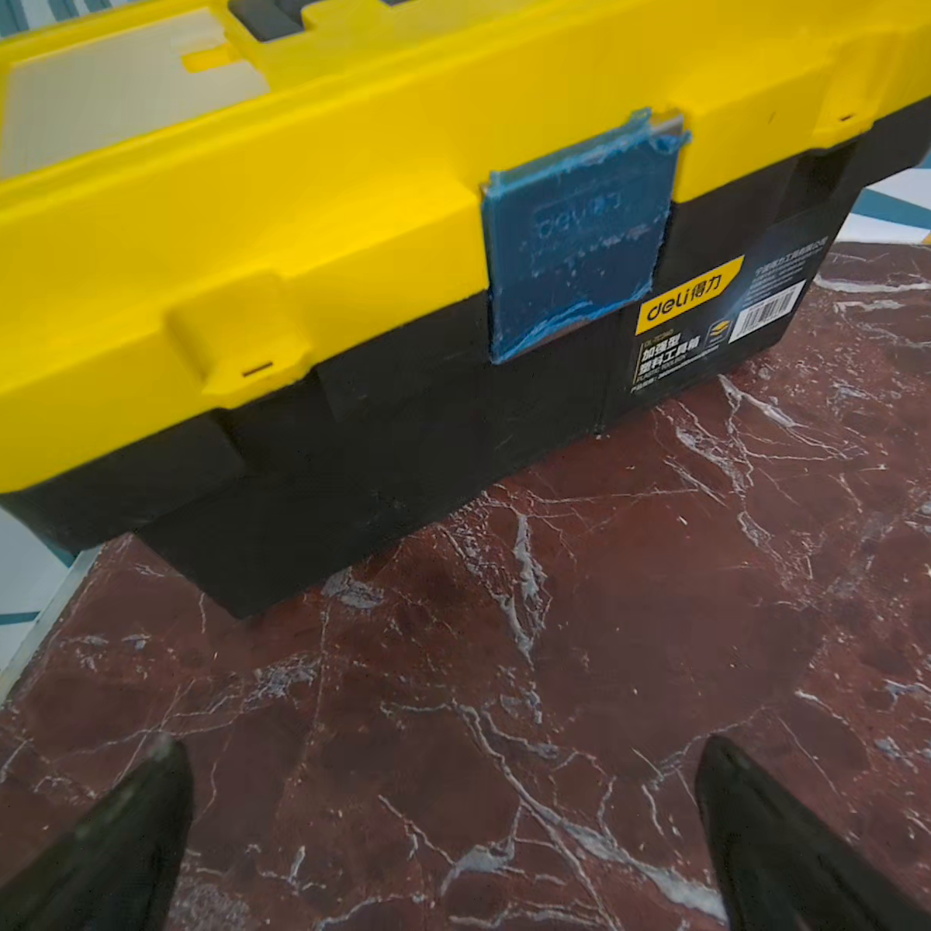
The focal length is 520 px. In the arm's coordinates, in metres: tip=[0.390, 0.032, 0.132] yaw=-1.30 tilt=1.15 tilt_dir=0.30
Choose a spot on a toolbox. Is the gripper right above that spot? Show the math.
Toolbox: pixel (344, 241)
Going straight down, the gripper lands at: (462, 836)
Gap right in the picture ~ -0.021 m
Gap up in the picture ~ 0.099 m
Picture right, in the arm's axes = (cos(yaw), sin(yaw)) = (cos(-1.30), sin(-1.30)) = (0.267, -0.964)
Picture up, in the arm's axes = (-sin(yaw), cos(yaw)) = (0.964, 0.267)
Move = gap right * picture right + gap up * picture up = -0.021 * (0.267, -0.964) + 0.099 * (0.964, 0.267) = (0.090, 0.047) m
New position = tip + move = (0.390, 0.032) + (0.090, 0.047) = (0.480, 0.079) m
Distance to move = sqrt(0.090**2 + 0.047**2) = 0.102 m
Lined up (within 0.02 m)? 0.102 >= 0.02, so no
